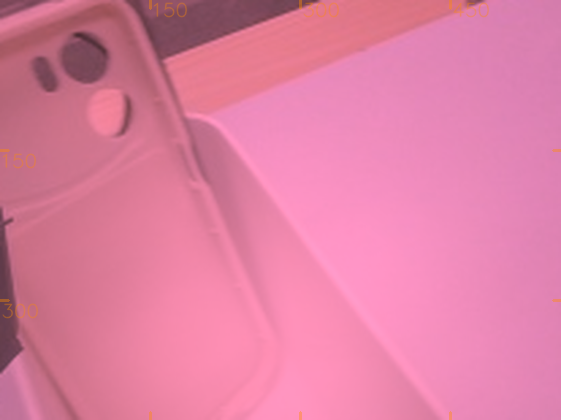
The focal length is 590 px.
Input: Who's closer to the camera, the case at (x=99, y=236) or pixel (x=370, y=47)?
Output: The case at (x=99, y=236).
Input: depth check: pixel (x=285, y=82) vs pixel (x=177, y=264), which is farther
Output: Pixel (x=285, y=82).
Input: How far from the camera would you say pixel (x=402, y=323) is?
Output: About 27.7 centimeters.
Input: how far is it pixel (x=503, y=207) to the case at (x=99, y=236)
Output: About 21.4 centimeters.
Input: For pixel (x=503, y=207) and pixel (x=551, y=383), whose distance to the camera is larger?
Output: Pixel (x=503, y=207).
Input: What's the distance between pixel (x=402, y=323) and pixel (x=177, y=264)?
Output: About 11.2 centimeters.
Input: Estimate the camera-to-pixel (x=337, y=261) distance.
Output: About 29.9 centimeters.
